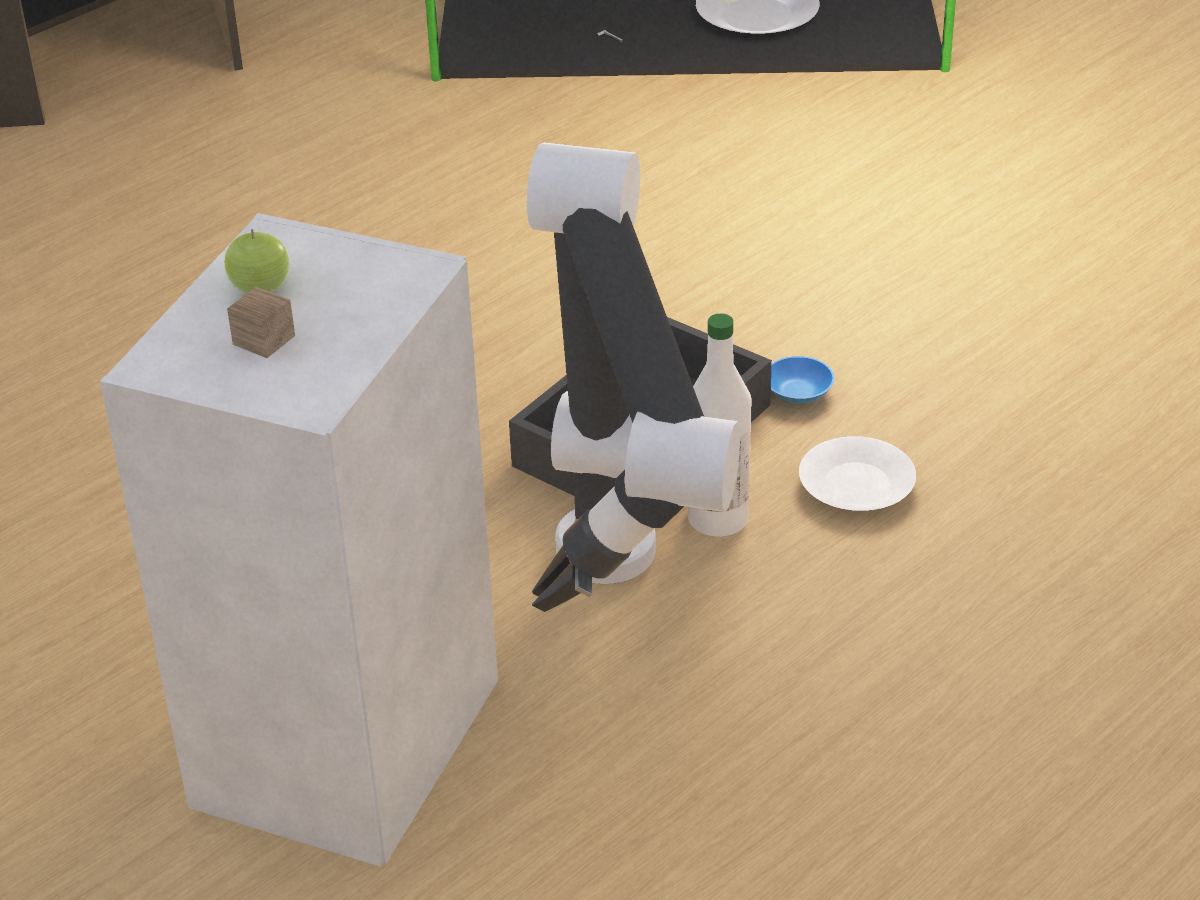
How far into the scene is the bowl at (800,379), counting from the camera? Use meters. No need to be exact. Return JSON.
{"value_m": 3.0}
Quick one: depth of the cube at (261,322)? Use meters. No need to be exact. Return JSON.
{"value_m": 2.1}
What distance separates the plate at (857,473) from the camera? Use meters. No need to be exact. Return JSON.
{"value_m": 2.8}
Checking: how far is pixel (1103,693) from my camera right now? Use meters. No need to be exact. Return JSON.
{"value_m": 2.5}
How far away does pixel (70,374) sit from the point where this was shot? Use meters. No need to be exact. Return JSON.
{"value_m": 3.1}
Checking: how far is pixel (453,498) from my camera right now? Use meters. No need to be exact. Return JSON.
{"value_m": 2.3}
the camera and pixel (145,663) less than 5.3 m apart? Return JSON.
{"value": true}
Could you work out the distance between the plate at (857,473) and the bowl at (800,379)? Use meters. No need to be exact. Return JSON.
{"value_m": 0.2}
